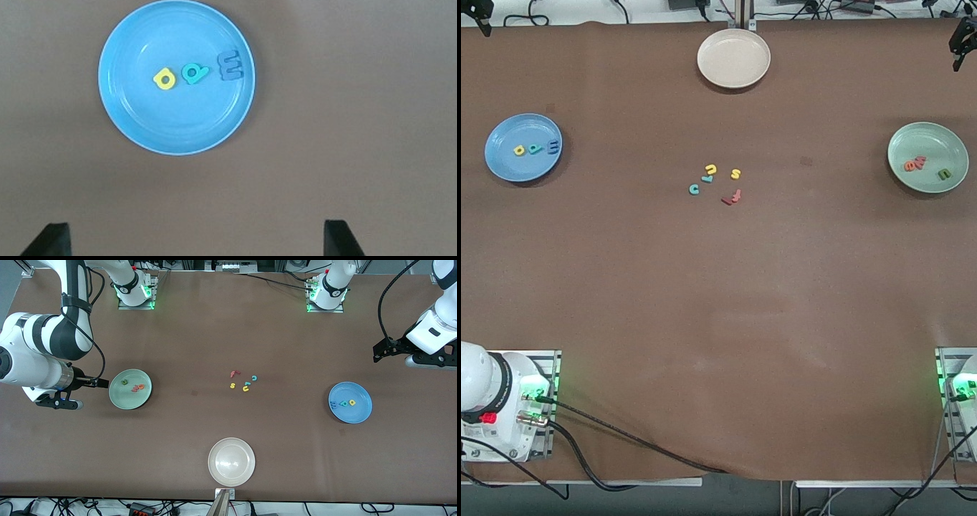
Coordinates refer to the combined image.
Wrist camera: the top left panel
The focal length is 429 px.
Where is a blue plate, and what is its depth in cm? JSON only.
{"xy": [133, 119], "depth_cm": 56.0}
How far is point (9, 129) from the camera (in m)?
0.58
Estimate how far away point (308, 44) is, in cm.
55.4
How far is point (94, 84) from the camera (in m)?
0.57
